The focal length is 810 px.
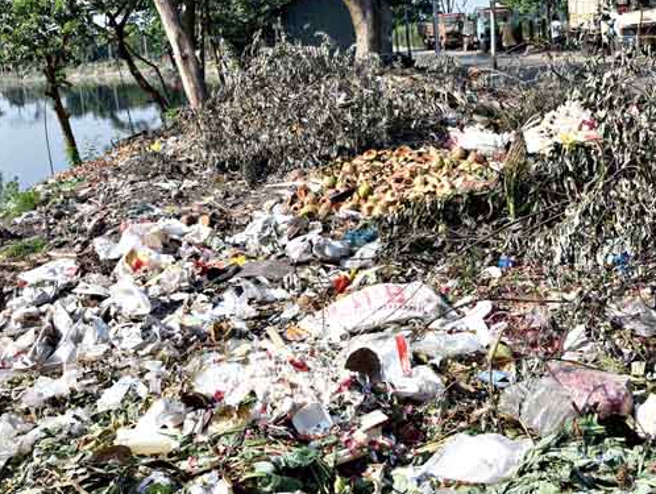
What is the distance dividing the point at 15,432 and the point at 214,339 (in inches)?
39.6

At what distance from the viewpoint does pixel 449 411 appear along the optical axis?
2878 mm

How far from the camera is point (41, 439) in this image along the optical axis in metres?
3.00

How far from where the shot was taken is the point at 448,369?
3141mm

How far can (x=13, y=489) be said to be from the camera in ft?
8.61

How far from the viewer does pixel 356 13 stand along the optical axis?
8925 millimetres

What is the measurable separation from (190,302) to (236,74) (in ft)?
11.0

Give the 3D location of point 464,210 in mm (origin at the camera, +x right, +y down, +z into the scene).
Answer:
(790, -214, 4695)

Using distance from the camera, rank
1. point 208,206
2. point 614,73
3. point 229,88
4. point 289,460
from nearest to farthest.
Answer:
point 289,460
point 614,73
point 208,206
point 229,88

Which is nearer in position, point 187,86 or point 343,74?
point 343,74

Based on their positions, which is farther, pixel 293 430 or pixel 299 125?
pixel 299 125

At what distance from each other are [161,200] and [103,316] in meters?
2.22

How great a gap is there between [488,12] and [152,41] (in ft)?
26.2

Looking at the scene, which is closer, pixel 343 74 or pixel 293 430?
pixel 293 430

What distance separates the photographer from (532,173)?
4318 millimetres

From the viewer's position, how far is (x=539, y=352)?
10.4ft

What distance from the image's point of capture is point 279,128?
21.8 feet

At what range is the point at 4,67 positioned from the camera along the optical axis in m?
12.4

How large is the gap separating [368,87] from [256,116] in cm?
99

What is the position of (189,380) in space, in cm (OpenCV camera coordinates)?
(-57, 54, 334)

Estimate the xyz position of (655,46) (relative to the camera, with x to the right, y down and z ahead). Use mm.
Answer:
(1275, -780, 3144)

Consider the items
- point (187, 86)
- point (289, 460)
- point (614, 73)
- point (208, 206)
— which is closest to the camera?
point (289, 460)

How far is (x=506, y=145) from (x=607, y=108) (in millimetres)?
2595
